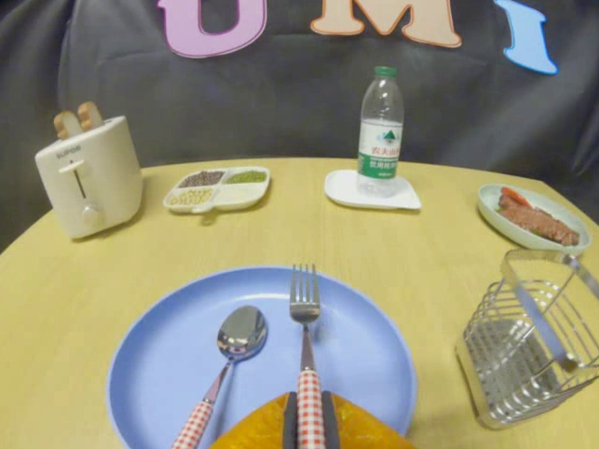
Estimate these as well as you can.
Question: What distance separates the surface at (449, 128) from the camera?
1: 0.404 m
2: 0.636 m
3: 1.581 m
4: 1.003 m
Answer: 2: 0.636 m

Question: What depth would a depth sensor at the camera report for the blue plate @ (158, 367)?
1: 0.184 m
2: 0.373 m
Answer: 1: 0.184 m

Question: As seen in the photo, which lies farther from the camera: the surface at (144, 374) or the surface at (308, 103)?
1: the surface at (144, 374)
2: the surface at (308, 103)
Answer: 2: the surface at (308, 103)

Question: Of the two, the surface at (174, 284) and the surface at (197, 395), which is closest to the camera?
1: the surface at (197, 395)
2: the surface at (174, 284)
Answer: 1: the surface at (197, 395)

